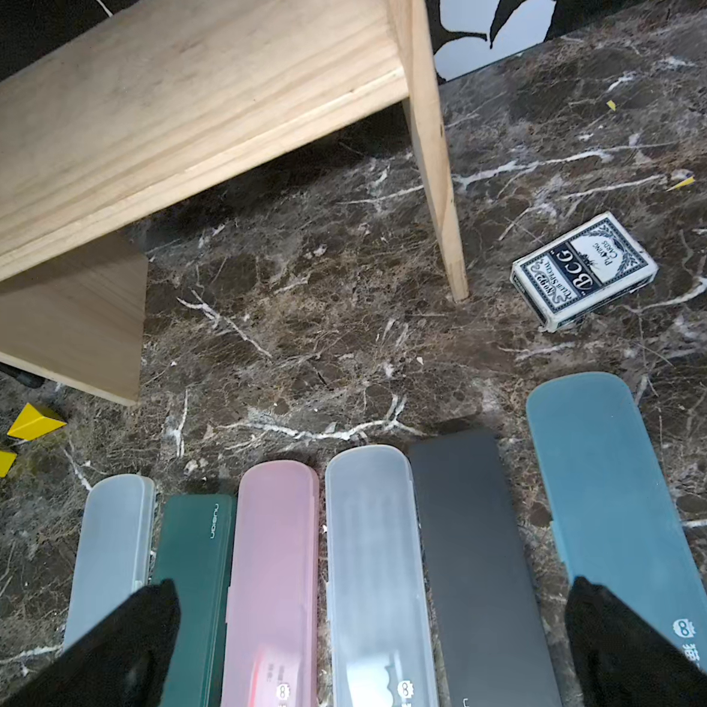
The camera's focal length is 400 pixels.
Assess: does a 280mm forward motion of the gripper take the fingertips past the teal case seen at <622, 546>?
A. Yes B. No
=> A
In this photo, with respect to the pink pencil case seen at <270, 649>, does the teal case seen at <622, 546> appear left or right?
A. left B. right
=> B
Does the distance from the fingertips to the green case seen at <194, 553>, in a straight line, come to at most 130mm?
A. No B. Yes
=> A
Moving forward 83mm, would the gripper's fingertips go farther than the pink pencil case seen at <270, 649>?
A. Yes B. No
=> B
